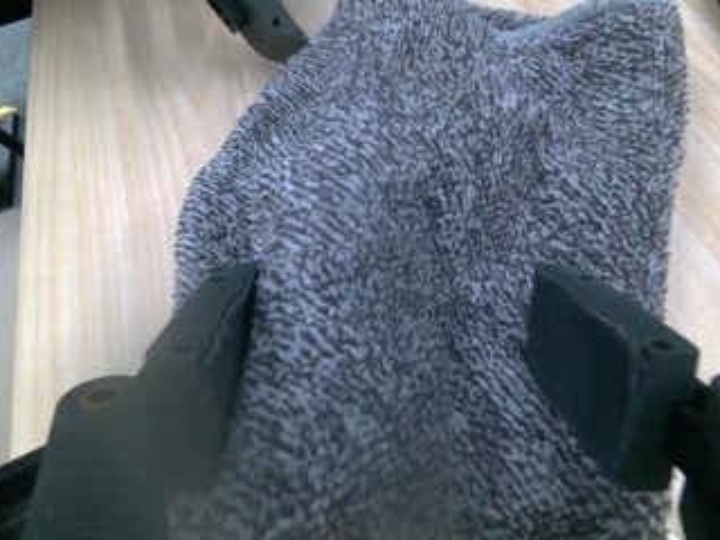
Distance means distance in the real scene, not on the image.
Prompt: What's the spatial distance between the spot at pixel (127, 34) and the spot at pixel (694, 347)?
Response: 237 mm

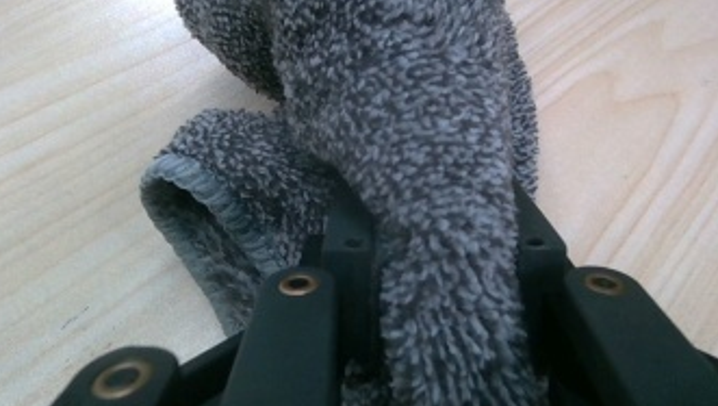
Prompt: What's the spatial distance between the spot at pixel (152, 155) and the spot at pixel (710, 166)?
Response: 170 mm

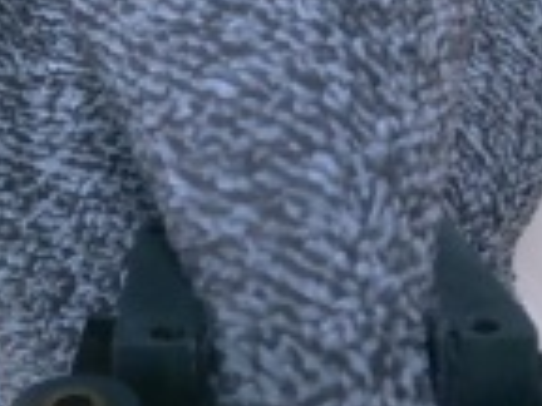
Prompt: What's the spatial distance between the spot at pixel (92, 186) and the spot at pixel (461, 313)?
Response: 45 mm

